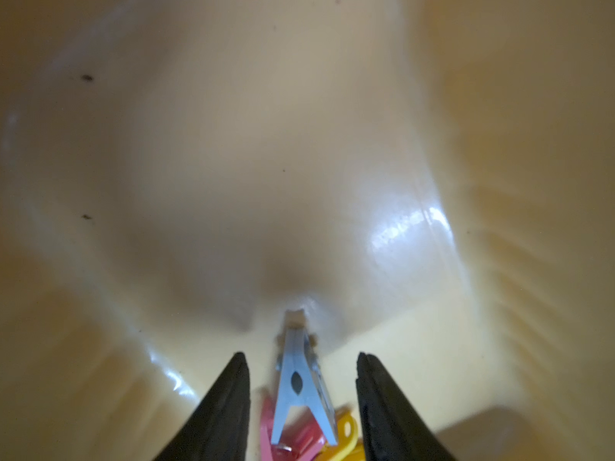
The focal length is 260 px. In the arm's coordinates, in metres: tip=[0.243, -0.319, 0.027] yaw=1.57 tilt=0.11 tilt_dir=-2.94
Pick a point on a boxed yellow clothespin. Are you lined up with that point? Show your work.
Boxed yellow clothespin: at (345, 433)
Spot straight below the gripper: (308, 354)
Gap right in the picture ≈ 0.017 m
Gap up in the picture ≈ -0.046 m
Picture right, in the arm's axes = (cos(yaw), sin(yaw)) = (cos(1.57), sin(1.57)) = (0.001, 1.000)
Picture up, in the arm's axes = (-sin(yaw), cos(yaw)) = (-1.000, 0.001)
Move = gap right × picture right + gap up × picture up = 0.017 × (0.001, 1.000) + (-0.046) × (-1.000, 0.001) = (0.046, 0.017) m
Target = tip + move = (0.243, -0.319) + (0.046, 0.017) = (0.289, -0.302) m
Distance to move = √(0.046² + 0.017²) = 0.049 m
Lined up (within 0.02 m)? 0.049 ≥ 0.02, so no
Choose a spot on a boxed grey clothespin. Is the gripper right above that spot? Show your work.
Boxed grey clothespin: at (298, 385)
Spot straight below the gripper: (308, 354)
Gap right in the picture ≈ -0.004 m
Gap up in the picture ≈ -0.013 m
Picture right, in the arm's axes = (cos(yaw), sin(yaw)) = (cos(1.57), sin(1.57)) = (0.001, 1.000)
Picture up, in the arm's axes = (-sin(yaw), cos(yaw)) = (-1.000, 0.001)
Move = gap right × picture right + gap up × picture up = -0.004 × (0.001, 1.000) + (-0.013) × (-1.000, 0.001) = (0.013, -0.004) m
Target = tip + move = (0.243, -0.319) + (0.013, -0.004) = (0.256, -0.323) m
Distance to move = √(0.013² + (-0.004)²) = 0.014 m
Lined up (within 0.02 m)? 0.014 < 0.02, so yes
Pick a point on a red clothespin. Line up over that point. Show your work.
Red clothespin: at (292, 441)
Spot straight below the gripper: (308, 354)
Gap right in the picture ≈ -0.008 m
Gap up in the picture ≈ -0.052 m
Picture right, in the arm's axes = (cos(yaw), sin(yaw)) = (cos(1.57), sin(1.57)) = (0.001, 1.000)
Picture up, in the arm's axes = (-sin(yaw), cos(yaw)) = (-1.000, 0.001)
Move = gap right × picture right + gap up × picture up = -0.008 × (0.001, 1.000) + (-0.052) × (-1.000, 0.001) = (0.052, -0.008) m
Target = tip + move = (0.243, -0.319) + (0.052, -0.008) = (0.295, -0.327) m
Distance to move = √(0.052² + (-0.008)²) = 0.053 m
Lined up already (within 0.02 m)? 0.053 ≥ 0.02, so no
